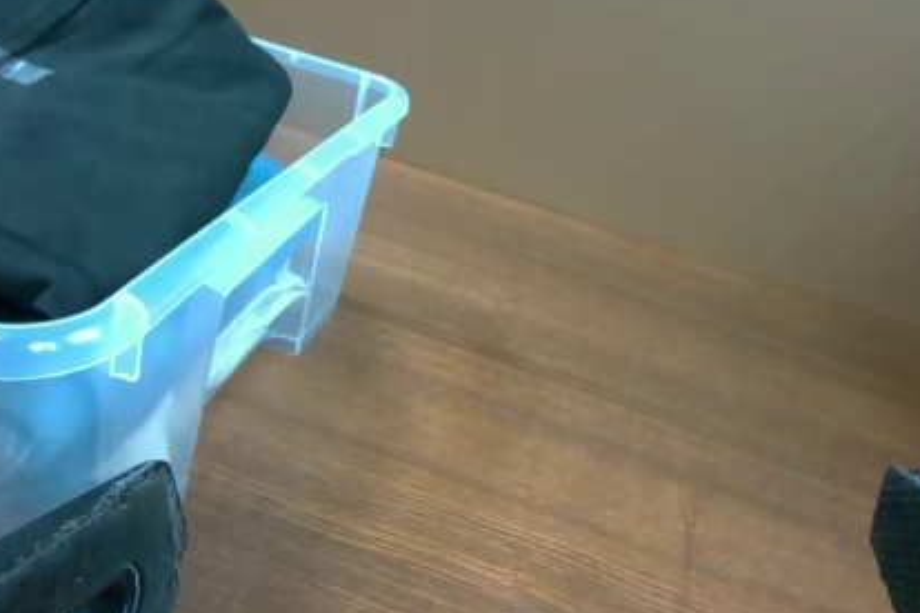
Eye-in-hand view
is the dark garment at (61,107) on the gripper's right side no
